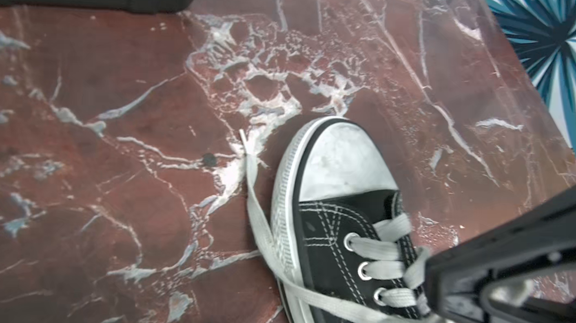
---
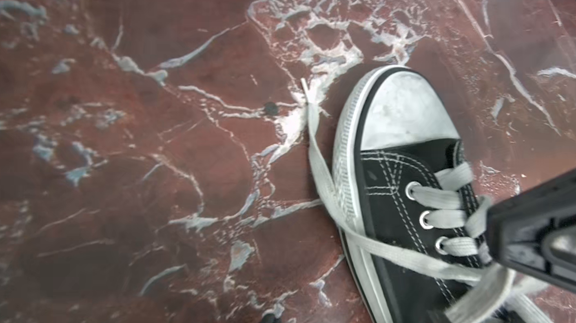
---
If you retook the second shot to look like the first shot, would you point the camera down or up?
Up

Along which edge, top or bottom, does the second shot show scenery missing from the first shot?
Bottom

